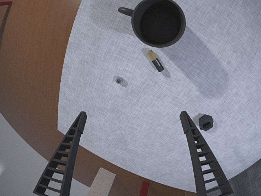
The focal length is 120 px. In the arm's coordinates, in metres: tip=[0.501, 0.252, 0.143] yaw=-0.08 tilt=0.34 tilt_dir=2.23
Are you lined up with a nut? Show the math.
Nut: pixel (118, 81)
Spot straight below the gripper: (151, 67)
Error right in the picture ≈ -0.079 m
Error up in the picture ≈ -0.040 m
Picture right, in the arm's axes = (cos(yaw), sin(yaw)) = (cos(-0.08), sin(-0.08)) = (0.997, -0.080)
Picture up, in the arm's axes = (-sin(yaw), cos(yaw)) = (0.080, 0.997)
Move = error right × picture right + error up × picture up = -0.079 × (0.997, -0.080) + (-0.040) × (0.080, 0.997) = (-0.082, -0.034) m
Goal = tip + move = (0.501, 0.252) + (-0.082, -0.034) = (0.419, 0.218) m
Distance to move = √((-0.082)² + (-0.034)²) = 0.089 m
Lined up (within 0.02 m)? 0.089 ≥ 0.02, so no
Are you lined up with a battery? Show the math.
Battery: pixel (155, 61)
Spot straight below the gripper: (151, 67)
Error right in the picture ≈ 0.009 m
Error up in the picture ≈ 0.019 m
Picture right, in the arm's axes = (cos(yaw), sin(yaw)) = (cos(-0.08), sin(-0.08)) = (0.997, -0.080)
Picture up, in the arm's axes = (-sin(yaw), cos(yaw)) = (0.080, 0.997)
Move = error right × picture right + error up × picture up = 0.009 × (0.997, -0.080) + 0.019 × (0.080, 0.997) = (0.010, 0.018) m
Goal = tip + move = (0.501, 0.252) + (0.010, 0.018) = (0.511, 0.270) m
Distance to move = √(0.010² + 0.018²) = 0.021 m
Lined up (within 0.02 m)? 0.021 ≥ 0.02, so no
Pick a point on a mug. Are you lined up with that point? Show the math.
Mug: pixel (157, 22)
Spot straight below the gripper: (151, 67)
Error right in the picture ≈ 0.010 m
Error up in the picture ≈ 0.100 m
Picture right, in the arm's axes = (cos(yaw), sin(yaw)) = (cos(-0.08), sin(-0.08)) = (0.997, -0.080)
Picture up, in the arm's axes = (-sin(yaw), cos(yaw)) = (0.080, 0.997)
Move = error right × picture right + error up × picture up = 0.010 × (0.997, -0.080) + 0.100 × (0.080, 0.997) = (0.018, 0.099) m
Goal = tip + move = (0.501, 0.252) + (0.018, 0.099) = (0.519, 0.351) m
Distance to move = √(0.018² + 0.099²) = 0.101 m
Lined up (within 0.02 m)? 0.101 ≥ 0.02, so no
